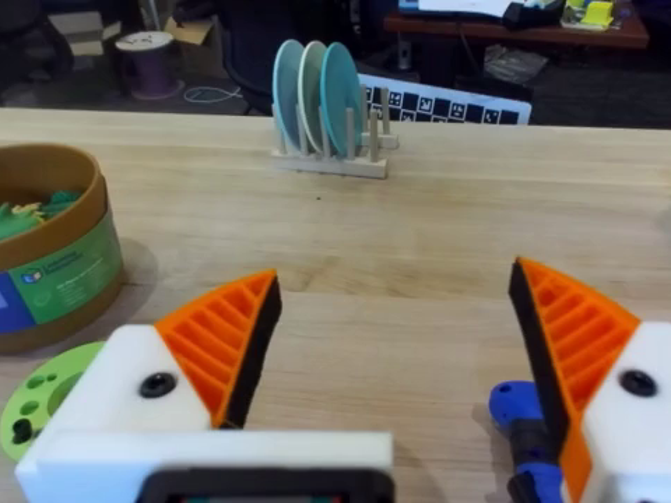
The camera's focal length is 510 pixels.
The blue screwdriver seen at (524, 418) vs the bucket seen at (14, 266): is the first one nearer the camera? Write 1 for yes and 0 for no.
1

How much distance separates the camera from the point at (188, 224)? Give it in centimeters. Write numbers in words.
forty-nine centimetres

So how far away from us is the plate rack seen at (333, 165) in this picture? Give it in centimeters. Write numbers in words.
fifty-four centimetres

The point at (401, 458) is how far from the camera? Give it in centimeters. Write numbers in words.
thirty centimetres

